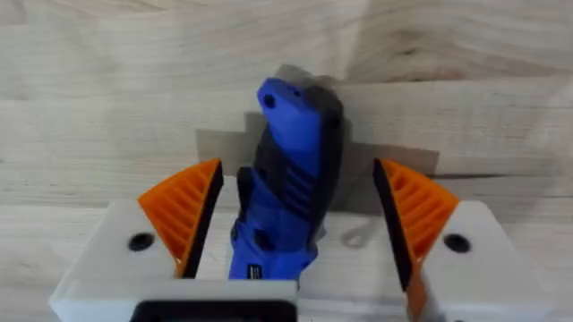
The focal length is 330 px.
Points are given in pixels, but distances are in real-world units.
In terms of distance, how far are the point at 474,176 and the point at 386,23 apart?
10.5cm

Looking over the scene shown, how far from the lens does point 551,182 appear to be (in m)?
0.191

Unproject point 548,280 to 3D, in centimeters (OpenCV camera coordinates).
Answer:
(17.9, 8.6, 22.6)

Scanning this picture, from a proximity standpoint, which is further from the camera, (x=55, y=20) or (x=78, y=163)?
(x=78, y=163)

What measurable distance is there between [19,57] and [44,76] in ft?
0.059

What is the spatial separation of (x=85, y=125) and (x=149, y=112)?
0.174ft

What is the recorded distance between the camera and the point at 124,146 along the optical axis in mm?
230

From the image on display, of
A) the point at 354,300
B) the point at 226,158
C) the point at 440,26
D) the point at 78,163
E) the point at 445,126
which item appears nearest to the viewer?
the point at 440,26

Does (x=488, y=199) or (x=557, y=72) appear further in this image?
(x=488, y=199)

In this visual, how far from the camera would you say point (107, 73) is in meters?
0.205

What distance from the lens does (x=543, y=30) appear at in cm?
15.5

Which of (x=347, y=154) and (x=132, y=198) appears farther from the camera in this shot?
(x=132, y=198)

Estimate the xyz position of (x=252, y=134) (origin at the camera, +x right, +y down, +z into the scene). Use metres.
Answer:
(-0.024, -0.014, 0.208)

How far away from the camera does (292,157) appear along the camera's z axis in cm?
18.9

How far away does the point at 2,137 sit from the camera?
9.63 inches

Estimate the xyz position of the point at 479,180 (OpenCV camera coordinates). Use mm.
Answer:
(114, 15, 197)

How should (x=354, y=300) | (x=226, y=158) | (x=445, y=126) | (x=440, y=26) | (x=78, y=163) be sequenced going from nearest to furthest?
(x=440, y=26)
(x=445, y=126)
(x=226, y=158)
(x=78, y=163)
(x=354, y=300)

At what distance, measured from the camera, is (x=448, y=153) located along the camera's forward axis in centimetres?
19.3

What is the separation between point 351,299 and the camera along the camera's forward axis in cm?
26.5

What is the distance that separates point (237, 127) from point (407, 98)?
0.337ft

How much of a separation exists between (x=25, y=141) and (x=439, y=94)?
0.286 m

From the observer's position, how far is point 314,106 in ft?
0.598

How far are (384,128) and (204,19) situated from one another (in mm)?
119
